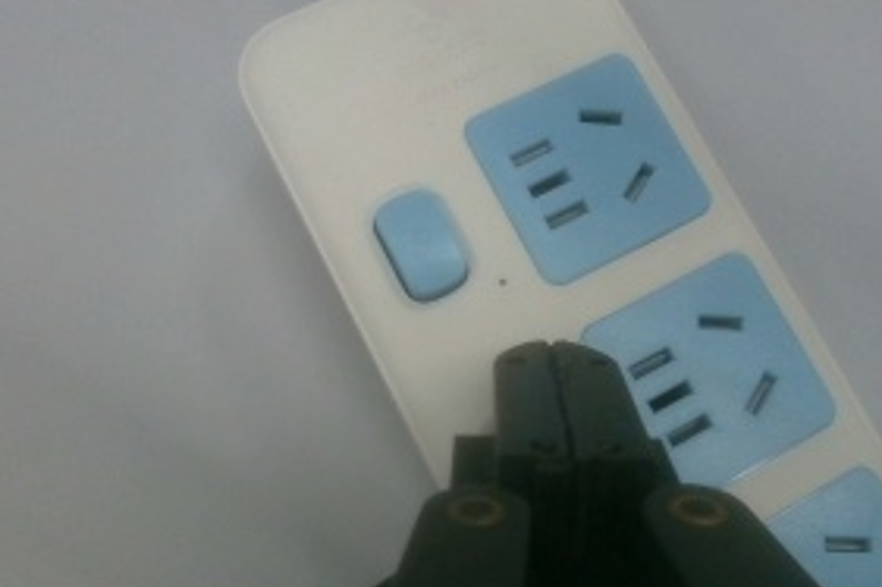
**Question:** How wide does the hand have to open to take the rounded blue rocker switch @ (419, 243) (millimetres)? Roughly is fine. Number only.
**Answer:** 13

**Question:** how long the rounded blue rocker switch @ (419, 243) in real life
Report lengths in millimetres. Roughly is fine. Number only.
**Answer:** 19

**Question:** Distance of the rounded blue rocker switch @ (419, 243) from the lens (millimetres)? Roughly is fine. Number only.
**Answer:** 114

